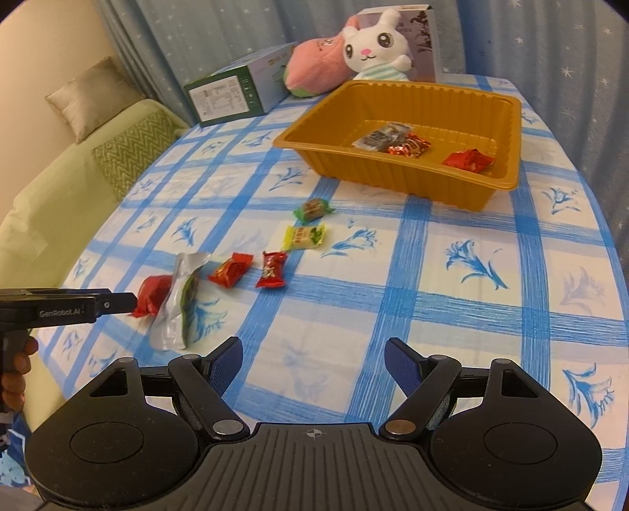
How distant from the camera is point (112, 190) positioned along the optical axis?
1.139 metres

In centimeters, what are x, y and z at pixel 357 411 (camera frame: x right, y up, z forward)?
(3.1, -9.8, 19.1)

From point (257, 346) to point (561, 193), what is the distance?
37.8 centimetres

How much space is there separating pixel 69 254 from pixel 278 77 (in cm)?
125.8

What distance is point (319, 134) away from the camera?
0.371m

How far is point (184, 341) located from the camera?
254mm

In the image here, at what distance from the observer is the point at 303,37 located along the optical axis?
707 mm

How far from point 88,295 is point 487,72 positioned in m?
0.868

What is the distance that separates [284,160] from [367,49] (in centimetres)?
24.8

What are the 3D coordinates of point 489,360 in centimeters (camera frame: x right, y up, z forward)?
(13.0, -6.5, 18.3)

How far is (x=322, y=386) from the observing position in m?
0.209

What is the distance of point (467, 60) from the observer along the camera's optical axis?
20.39 inches

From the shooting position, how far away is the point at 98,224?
1153 millimetres

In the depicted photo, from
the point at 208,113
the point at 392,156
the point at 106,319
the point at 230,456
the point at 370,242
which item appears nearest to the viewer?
the point at 230,456

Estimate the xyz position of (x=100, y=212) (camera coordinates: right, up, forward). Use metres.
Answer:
(-1.031, 0.290, 1.136)

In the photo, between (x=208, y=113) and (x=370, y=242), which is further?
(x=208, y=113)

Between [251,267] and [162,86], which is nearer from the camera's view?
[251,267]

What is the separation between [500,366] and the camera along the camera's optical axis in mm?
78

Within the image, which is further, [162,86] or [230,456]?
[162,86]

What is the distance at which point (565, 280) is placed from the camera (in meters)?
0.193

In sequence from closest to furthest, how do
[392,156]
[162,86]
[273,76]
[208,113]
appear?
[392,156] < [273,76] < [208,113] < [162,86]

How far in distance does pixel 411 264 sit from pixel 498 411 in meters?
0.207

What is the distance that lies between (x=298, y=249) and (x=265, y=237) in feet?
0.161
